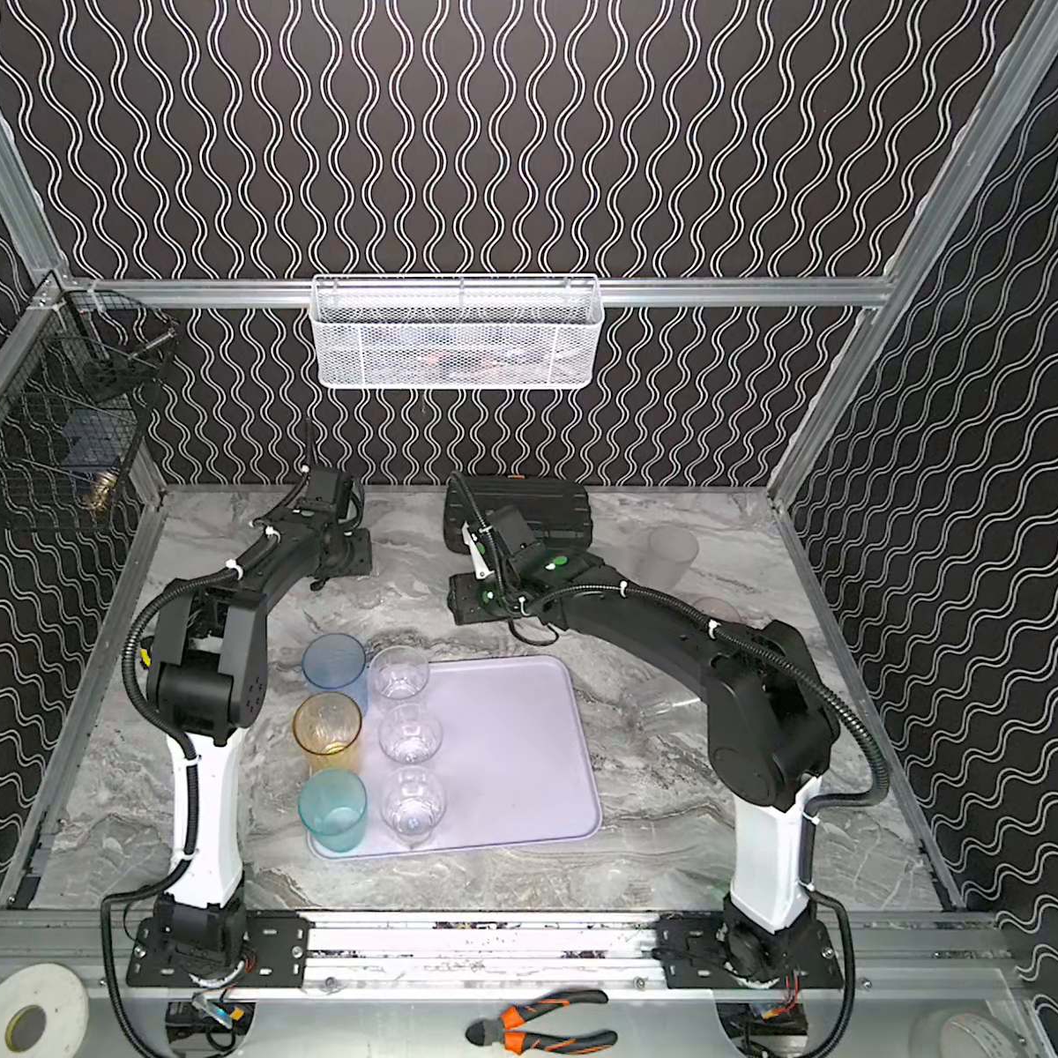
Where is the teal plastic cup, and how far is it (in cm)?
(333, 807), 85.3 cm
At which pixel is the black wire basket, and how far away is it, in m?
(53, 431), 0.952 m
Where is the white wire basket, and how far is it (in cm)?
(381, 331), 129.8 cm
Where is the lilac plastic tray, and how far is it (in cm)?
(516, 766), 89.6 cm
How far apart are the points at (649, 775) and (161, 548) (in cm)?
87.5
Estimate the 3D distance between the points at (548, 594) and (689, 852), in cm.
42.3
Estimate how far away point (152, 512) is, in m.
1.25
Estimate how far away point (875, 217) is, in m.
0.88
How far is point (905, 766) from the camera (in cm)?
93.6
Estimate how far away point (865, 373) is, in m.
1.03
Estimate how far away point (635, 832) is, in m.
0.85
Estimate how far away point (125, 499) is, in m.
1.20
